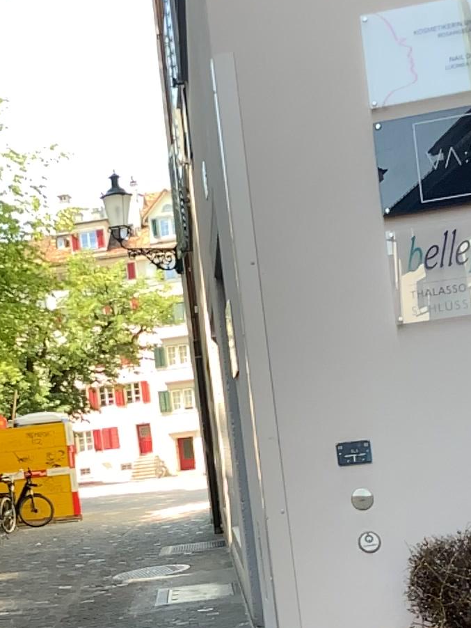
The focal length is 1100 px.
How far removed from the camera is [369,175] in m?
3.69

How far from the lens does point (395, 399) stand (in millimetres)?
3613

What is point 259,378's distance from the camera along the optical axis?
3.73m

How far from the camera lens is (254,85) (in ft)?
12.4

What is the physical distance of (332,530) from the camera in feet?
11.8

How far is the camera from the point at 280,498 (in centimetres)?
366

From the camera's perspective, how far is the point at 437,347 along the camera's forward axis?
3.61m

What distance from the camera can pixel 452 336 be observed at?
3.60 m

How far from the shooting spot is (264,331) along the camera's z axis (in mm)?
3687
